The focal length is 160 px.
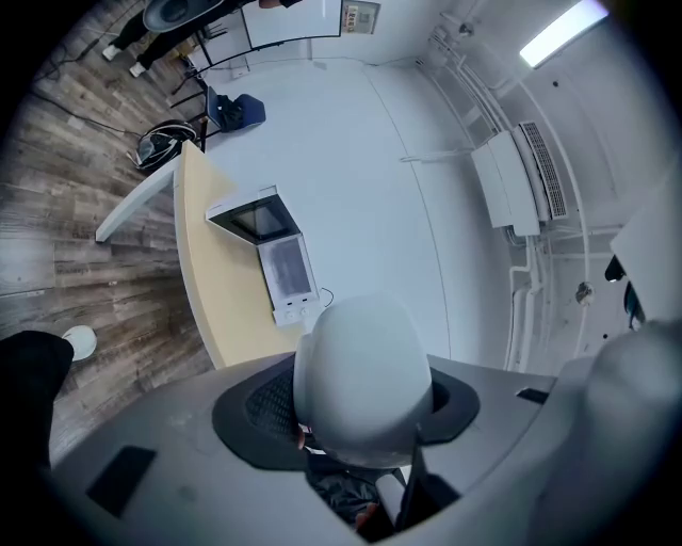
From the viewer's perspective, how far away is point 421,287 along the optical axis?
1.374 m

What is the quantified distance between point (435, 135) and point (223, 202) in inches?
82.61

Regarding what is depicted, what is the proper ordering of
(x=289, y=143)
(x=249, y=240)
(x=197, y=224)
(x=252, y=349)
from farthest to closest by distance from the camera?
(x=289, y=143) > (x=249, y=240) > (x=252, y=349) > (x=197, y=224)

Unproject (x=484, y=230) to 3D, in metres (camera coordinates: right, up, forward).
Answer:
(1.591, 0.461, 1.446)

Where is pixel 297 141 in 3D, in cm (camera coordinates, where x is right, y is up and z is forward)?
(-40.3, 115.7, 116.8)

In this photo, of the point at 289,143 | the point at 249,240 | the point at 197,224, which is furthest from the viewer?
the point at 289,143

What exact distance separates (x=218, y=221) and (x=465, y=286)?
196.6 cm

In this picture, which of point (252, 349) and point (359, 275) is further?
point (359, 275)

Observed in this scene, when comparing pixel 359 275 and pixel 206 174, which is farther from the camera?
pixel 359 275

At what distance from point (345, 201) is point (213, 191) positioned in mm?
994

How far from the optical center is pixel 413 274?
1.358 m

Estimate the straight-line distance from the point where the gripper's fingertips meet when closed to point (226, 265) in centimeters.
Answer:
52.3

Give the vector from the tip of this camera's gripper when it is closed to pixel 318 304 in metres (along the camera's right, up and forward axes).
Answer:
(-0.122, -0.095, 0.602)

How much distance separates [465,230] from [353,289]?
4.314 ft

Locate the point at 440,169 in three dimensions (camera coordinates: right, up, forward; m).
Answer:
(1.006, 1.064, 1.349)

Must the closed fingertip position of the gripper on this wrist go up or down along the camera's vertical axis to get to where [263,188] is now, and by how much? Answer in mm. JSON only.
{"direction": "up", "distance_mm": 276}

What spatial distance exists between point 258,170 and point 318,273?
3.396 feet

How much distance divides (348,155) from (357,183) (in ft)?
0.955

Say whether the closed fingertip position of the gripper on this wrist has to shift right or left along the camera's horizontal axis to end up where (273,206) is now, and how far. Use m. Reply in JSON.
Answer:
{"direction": "left", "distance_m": 0.216}

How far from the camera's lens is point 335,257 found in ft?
4.163

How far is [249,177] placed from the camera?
3.751 ft

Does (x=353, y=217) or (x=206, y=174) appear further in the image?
(x=353, y=217)

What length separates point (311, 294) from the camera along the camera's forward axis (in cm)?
73.7

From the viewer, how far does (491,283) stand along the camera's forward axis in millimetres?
1495

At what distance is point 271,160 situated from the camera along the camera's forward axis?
45.46 inches

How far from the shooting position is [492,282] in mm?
1496

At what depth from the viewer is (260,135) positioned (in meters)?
1.120
